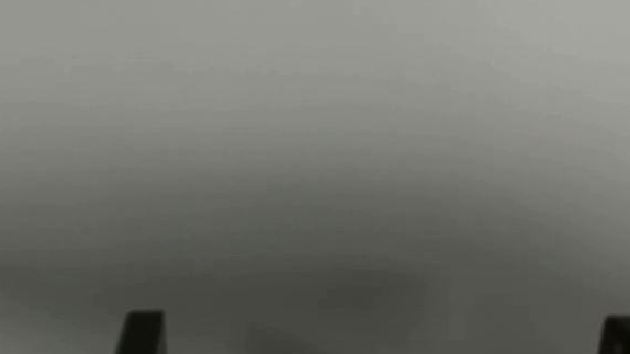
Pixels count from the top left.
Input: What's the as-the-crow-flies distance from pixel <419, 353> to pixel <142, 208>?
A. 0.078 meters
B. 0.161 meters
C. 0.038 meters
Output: A
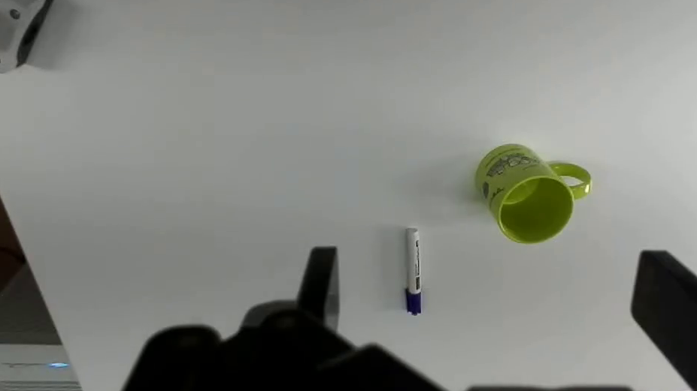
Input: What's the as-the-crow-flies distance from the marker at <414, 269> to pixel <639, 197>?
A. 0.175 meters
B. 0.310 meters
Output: B
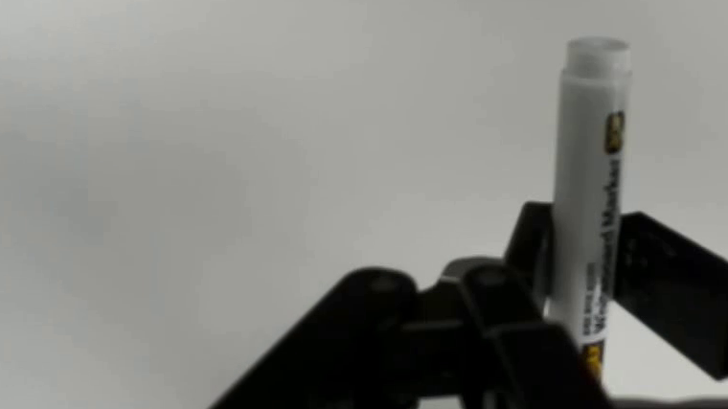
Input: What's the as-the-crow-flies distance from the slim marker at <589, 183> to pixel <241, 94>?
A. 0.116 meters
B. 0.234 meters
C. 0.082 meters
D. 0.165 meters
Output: B
